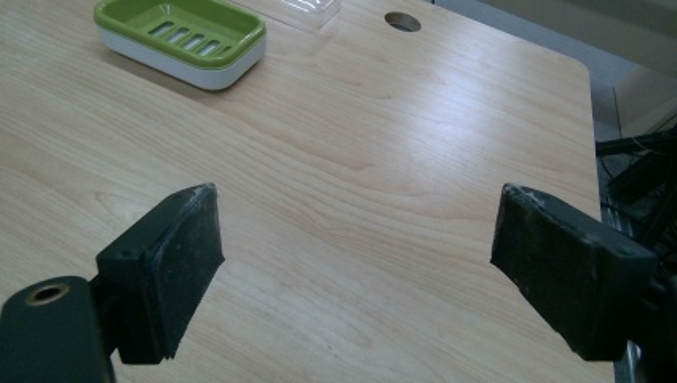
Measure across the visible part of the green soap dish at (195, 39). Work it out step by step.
Physical span ≈ 13.8 cm
Edges: (106, 44), (265, 44)
Span in the image = 265 − 106 = 159 px
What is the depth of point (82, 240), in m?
0.21
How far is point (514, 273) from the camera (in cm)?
8.9
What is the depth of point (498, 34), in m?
0.48
